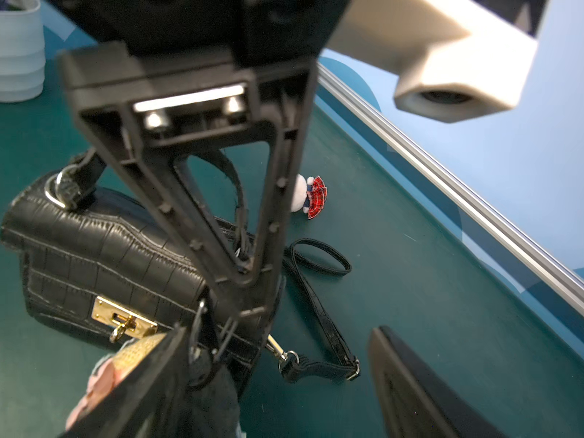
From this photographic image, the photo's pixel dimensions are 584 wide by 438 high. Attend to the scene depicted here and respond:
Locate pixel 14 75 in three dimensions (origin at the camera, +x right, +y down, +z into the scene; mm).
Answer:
(-396, -190, 309)

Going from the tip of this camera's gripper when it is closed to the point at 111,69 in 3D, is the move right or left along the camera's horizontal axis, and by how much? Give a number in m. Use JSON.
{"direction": "left", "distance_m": 0.039}

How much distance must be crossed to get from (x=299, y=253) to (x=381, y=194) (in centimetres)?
30.3

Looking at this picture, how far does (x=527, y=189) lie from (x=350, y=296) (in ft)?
1.240

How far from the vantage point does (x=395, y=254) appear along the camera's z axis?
0.457 m

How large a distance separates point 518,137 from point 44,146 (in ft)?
2.483

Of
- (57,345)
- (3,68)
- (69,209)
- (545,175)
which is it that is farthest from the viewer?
(545,175)

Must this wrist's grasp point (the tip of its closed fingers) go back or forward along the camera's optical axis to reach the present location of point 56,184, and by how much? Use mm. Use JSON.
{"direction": "forward", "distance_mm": 47}

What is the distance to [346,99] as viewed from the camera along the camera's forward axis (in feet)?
2.131

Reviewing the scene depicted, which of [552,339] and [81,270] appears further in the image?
[552,339]

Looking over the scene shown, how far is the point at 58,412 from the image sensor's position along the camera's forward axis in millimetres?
179

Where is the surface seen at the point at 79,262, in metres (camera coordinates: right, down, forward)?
(-0.143, 0.027, 0.153)

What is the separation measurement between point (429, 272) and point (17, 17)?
705mm

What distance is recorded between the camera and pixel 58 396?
0.184 meters

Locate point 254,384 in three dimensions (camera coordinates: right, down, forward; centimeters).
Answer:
(-3.8, 15.2, 24.6)

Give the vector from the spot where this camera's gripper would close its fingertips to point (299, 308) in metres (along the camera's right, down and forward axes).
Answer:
(0.015, 0.057, 0.218)

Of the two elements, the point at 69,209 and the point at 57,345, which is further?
the point at 57,345

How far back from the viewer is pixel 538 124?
0.438 meters

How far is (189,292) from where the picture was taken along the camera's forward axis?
0.158 metres

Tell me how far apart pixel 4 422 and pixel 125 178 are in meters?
0.234

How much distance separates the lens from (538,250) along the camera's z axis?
45.0cm

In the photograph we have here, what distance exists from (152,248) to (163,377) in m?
0.098

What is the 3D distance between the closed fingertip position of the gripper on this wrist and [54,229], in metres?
0.160

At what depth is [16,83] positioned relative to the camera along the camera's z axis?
31.8cm

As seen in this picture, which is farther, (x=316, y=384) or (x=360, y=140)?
(x=360, y=140)

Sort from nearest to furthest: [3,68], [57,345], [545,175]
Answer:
[57,345]
[3,68]
[545,175]

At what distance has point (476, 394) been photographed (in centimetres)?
33.8
